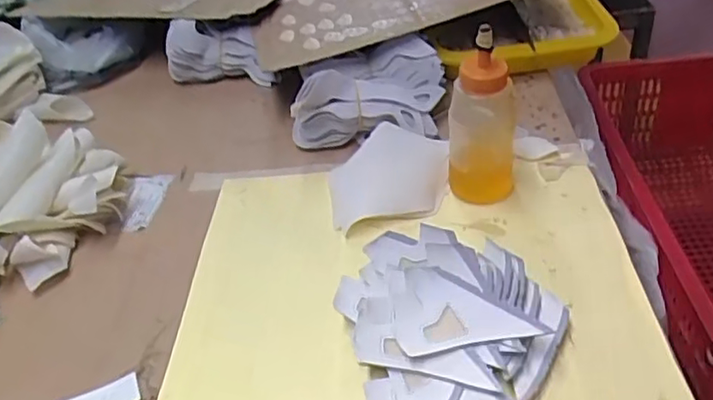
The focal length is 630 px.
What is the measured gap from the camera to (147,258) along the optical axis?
19.68 inches

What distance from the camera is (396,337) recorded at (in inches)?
14.88

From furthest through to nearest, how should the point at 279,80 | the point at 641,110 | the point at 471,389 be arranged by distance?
1. the point at 641,110
2. the point at 279,80
3. the point at 471,389

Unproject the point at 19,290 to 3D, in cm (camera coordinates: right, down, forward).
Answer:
(-24.9, 6.7, 47.5)

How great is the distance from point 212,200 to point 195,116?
0.133 metres

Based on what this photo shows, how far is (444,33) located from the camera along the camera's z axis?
24.42 inches

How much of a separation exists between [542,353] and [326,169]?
0.252 metres

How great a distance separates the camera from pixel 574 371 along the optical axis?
0.376 meters

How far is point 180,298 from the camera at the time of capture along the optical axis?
18.23 inches

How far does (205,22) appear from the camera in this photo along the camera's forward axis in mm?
670

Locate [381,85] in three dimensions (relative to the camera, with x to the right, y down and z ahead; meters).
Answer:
(0.023, -0.105, 0.567)

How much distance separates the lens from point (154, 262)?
1.626 feet

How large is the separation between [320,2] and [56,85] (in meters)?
0.307

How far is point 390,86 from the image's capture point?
0.566 metres

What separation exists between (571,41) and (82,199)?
47.2 centimetres

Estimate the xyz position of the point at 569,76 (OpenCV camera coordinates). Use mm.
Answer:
(254, -147, 732)

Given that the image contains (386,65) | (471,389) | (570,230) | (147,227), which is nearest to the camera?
(471,389)

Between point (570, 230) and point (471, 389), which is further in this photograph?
point (570, 230)

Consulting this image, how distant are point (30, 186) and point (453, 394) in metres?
0.363

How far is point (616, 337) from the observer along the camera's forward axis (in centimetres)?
38.9

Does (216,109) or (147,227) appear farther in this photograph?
(216,109)

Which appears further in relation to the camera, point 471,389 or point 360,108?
point 360,108

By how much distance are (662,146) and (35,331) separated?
43.28 inches
